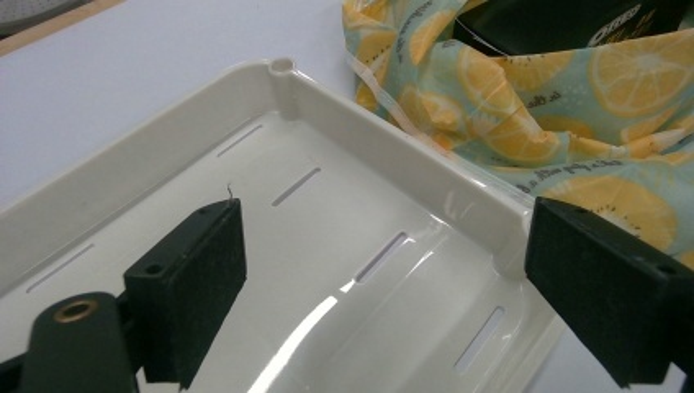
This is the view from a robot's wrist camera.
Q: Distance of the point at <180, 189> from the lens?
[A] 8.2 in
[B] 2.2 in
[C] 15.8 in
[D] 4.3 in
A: A
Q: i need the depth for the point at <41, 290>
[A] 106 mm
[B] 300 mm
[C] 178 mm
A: C
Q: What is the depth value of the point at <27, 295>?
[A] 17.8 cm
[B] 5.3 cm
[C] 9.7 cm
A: A
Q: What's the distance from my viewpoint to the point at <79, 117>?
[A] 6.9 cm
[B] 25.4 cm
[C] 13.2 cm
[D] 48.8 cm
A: B
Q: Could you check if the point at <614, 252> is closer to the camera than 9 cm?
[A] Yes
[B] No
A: A
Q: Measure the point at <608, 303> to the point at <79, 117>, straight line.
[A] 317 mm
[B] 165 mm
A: A
